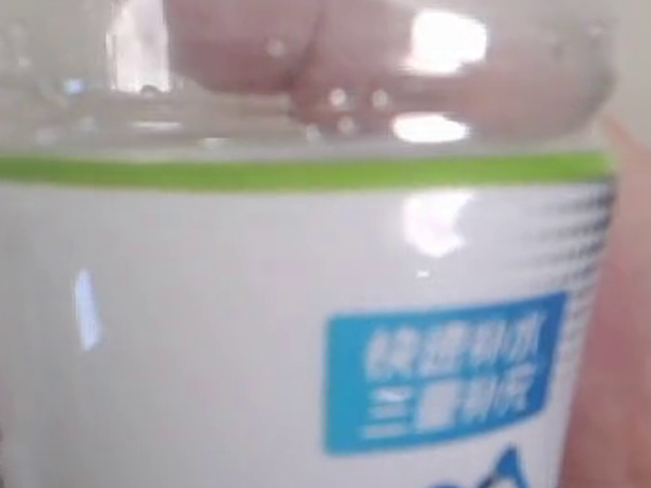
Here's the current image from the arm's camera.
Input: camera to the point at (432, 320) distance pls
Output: ~2.7 inches
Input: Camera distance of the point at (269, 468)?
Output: ~2.6 inches
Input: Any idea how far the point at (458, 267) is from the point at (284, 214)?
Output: ~0.5 inches
